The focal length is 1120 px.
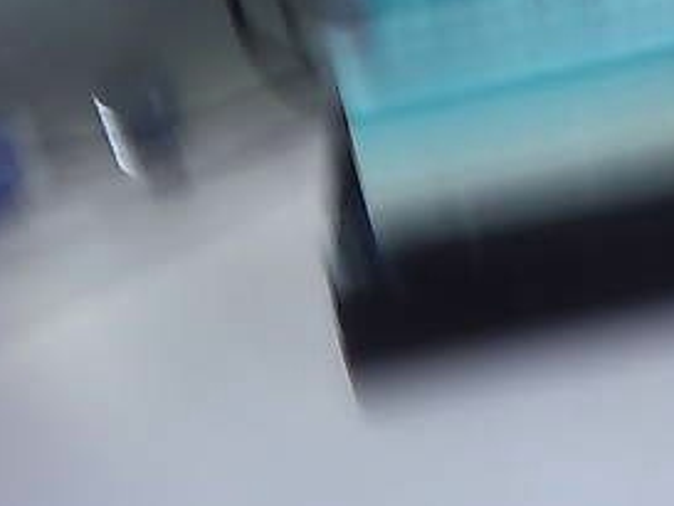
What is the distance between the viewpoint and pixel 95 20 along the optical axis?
66.2cm

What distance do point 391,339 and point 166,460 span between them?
9.3 centimetres

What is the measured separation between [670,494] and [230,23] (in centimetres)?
40.3

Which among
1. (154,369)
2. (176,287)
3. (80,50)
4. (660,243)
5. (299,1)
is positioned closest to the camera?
(660,243)

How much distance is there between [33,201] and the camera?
65.3cm

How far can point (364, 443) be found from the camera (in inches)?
16.35

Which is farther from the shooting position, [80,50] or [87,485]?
[80,50]

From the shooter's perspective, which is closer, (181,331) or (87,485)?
(87,485)

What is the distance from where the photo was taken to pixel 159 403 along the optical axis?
470 millimetres

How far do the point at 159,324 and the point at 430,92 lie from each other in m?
0.169

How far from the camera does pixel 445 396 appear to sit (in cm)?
42.3

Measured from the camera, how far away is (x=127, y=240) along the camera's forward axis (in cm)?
58.7

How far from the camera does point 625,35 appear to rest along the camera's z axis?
0.414 meters

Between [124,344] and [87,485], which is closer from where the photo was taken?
[87,485]

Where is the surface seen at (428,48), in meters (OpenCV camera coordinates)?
(0.034, -0.079, 0.429)

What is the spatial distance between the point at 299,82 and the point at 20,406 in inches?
9.59

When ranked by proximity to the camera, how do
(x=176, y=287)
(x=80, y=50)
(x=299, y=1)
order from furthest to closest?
(x=80, y=50)
(x=299, y=1)
(x=176, y=287)

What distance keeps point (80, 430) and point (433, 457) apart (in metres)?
0.150

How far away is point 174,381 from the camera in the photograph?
0.479 meters

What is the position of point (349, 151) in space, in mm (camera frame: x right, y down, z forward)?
(5, -43, 481)

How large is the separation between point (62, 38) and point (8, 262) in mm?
145

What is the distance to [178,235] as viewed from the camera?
1.896 ft

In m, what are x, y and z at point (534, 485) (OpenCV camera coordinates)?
(0.065, 0.077, 0.375)
